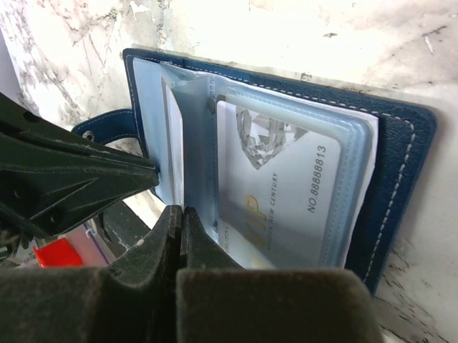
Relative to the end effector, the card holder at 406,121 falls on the right.
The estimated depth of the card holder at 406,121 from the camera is 3 inches.
